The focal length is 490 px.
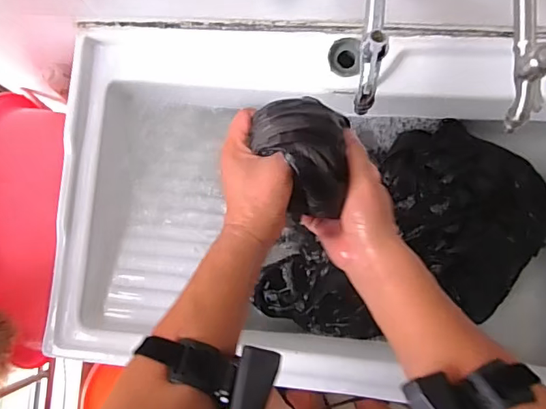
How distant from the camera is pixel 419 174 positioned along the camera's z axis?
79.8 centimetres

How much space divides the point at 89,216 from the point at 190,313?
0.40 m

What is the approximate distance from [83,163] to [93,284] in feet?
0.62

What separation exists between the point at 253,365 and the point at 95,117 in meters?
0.52

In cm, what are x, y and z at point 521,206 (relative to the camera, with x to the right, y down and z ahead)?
(37.2, 0.3, 77.7)

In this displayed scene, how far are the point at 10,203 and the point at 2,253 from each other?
0.09 m

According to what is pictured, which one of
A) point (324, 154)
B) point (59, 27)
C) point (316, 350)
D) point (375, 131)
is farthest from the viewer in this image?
point (59, 27)

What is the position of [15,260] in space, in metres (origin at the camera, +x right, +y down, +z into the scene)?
(-0.444, 0.098, 0.811)

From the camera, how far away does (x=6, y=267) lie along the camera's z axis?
0.80 meters

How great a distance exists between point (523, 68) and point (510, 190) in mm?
318

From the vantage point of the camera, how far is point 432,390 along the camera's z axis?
379 mm

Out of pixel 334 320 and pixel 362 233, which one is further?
pixel 334 320

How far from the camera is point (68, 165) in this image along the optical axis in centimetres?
73.3

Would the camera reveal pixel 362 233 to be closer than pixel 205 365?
No

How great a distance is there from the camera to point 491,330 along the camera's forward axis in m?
0.86

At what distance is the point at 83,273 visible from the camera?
2.399ft

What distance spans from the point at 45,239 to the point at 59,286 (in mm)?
162

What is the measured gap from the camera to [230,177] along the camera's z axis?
47.5 centimetres

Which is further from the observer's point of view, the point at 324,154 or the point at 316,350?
the point at 316,350

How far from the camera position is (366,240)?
48.0cm

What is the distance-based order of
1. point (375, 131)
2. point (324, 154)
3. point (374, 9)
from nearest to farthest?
1. point (324, 154)
2. point (374, 9)
3. point (375, 131)

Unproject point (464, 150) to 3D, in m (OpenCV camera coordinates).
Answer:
(0.298, -0.085, 0.804)

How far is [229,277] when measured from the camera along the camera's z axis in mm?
433
